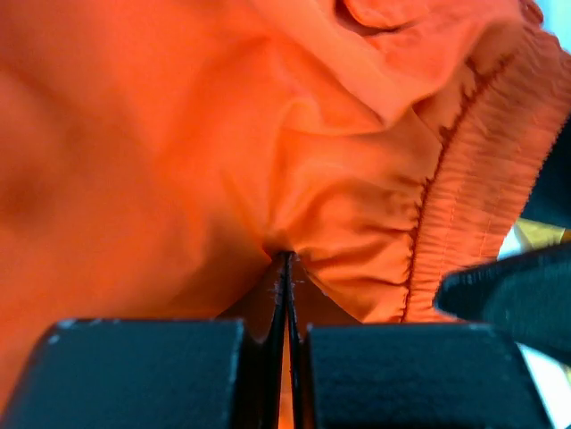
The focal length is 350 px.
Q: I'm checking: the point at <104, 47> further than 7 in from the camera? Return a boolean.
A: false
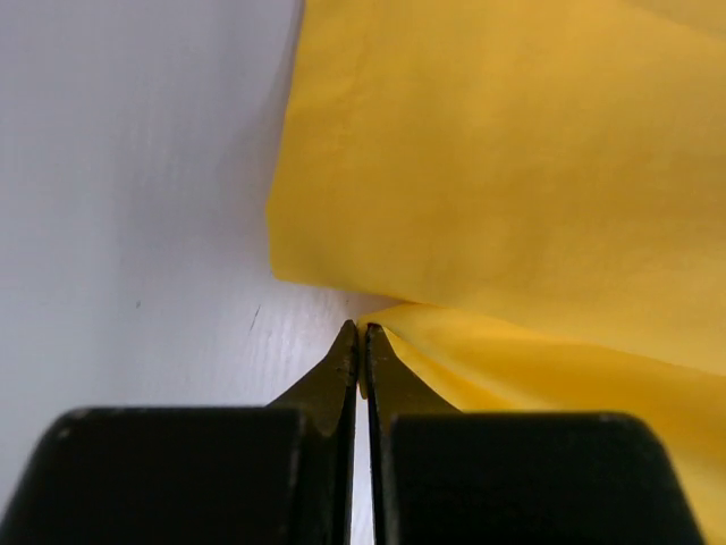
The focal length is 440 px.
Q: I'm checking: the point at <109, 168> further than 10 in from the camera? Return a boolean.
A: false
